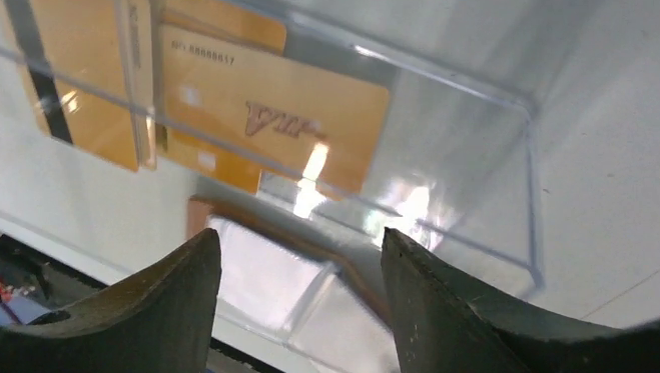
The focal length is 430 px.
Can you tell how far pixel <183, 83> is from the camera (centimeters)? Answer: Its depth is about 16.9 centimeters.
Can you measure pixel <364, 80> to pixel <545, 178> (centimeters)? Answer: The distance is about 7.1 centimeters.
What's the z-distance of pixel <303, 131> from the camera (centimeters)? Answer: Roughly 17.0 centimeters from the viewpoint.
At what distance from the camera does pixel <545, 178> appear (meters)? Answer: Estimated at 0.152 meters.
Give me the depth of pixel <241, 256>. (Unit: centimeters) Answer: 23.7 centimeters.
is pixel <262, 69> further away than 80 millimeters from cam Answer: Yes.
